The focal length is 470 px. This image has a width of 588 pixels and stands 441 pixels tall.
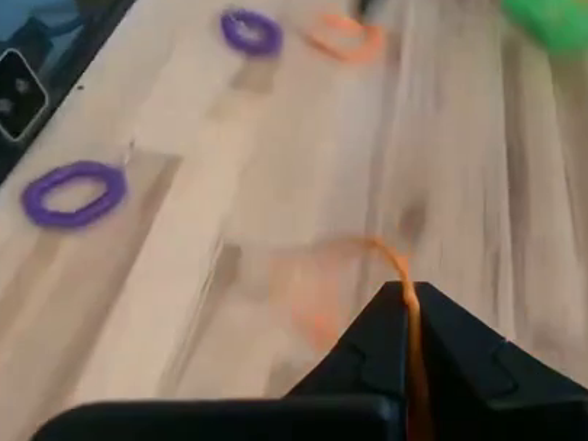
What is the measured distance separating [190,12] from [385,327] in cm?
39.6

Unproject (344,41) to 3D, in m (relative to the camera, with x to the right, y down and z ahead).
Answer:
(0.044, -0.151, 0.392)

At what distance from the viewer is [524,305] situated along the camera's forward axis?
0.858 feet

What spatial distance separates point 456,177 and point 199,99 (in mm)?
192

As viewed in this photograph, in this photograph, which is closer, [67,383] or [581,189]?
[67,383]

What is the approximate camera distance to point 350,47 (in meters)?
0.388

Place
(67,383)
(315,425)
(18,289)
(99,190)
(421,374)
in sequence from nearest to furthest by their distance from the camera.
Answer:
(315,425) → (421,374) → (67,383) → (18,289) → (99,190)

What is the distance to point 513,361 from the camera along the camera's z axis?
0.207 ft

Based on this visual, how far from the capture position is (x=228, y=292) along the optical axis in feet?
0.887

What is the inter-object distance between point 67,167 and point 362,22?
261 millimetres

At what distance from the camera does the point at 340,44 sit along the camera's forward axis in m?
0.390

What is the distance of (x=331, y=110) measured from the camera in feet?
1.143

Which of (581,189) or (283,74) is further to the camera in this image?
(283,74)

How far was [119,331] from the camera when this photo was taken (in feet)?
0.852

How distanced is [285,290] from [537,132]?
0.757ft

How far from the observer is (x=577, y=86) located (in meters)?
0.369

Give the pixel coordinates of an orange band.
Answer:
[413,316]

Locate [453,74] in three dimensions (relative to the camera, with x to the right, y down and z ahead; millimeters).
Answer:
(132, -121, 372)
